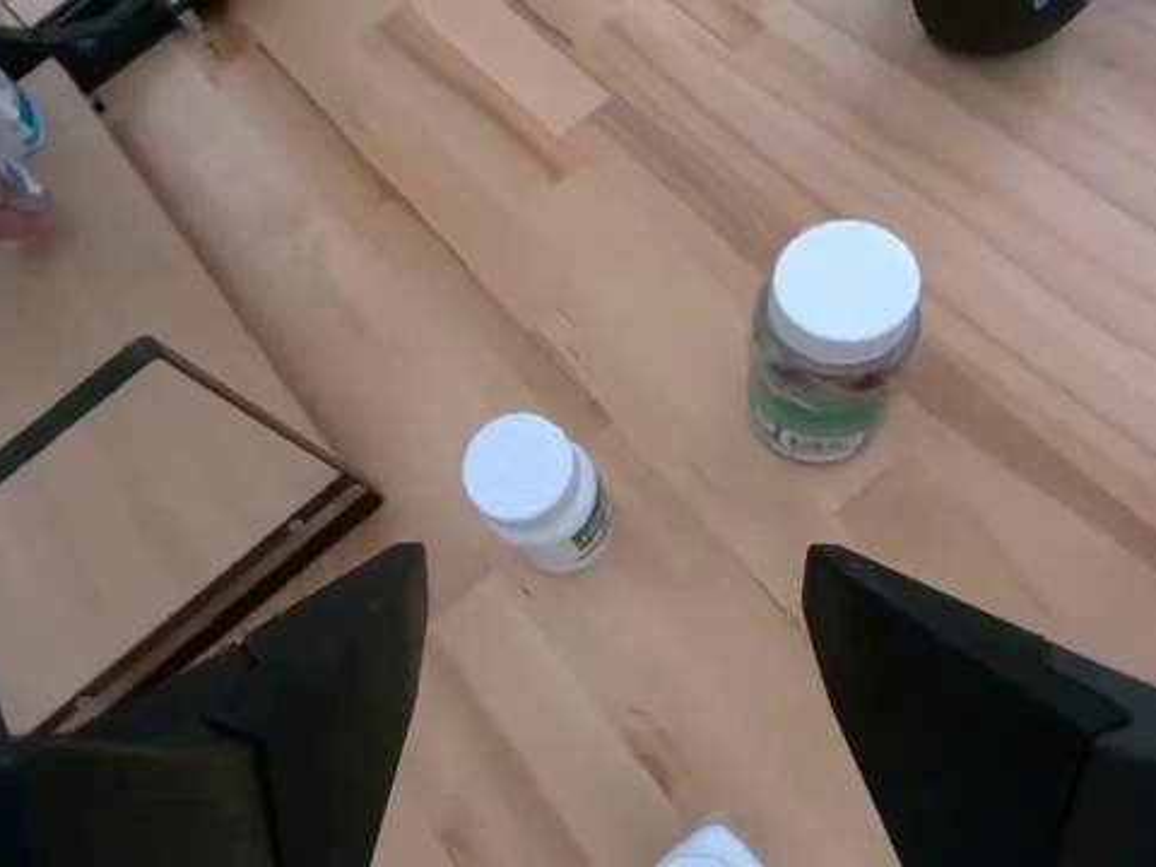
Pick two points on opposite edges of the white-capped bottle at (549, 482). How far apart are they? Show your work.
Real size: about 4.6 cm
Edges: (498, 534), (581, 451)
Size in pixels = sqrt((581 - 498)^2 + (534 - 451)^2) = 117 px
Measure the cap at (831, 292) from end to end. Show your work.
Real size: about 4.9 cm
Edges: (771, 292), (918, 292)
Size in pixels = 918 - 771 = 147 px
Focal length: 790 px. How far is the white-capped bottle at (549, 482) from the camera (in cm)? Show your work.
Distance = focal length * real size / size in pixels = 790 * 4.6 / 117 = 31.1 cm
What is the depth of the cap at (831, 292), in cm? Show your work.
Distance = focal length * real size / size in pixels = 790 * 4.9 / 147 = 26.3 cm
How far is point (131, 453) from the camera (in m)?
0.402
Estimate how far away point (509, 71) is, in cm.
49.9
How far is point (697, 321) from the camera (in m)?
0.410
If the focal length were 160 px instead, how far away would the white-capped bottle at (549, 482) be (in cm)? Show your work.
Distance = focal length * real size / size in pixels = 160 * 4.6 / 117 = 6.3 cm
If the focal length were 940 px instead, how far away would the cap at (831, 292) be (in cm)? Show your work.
Distance = focal length * real size / size in pixels = 940 * 4.9 / 147 = 31.3 cm
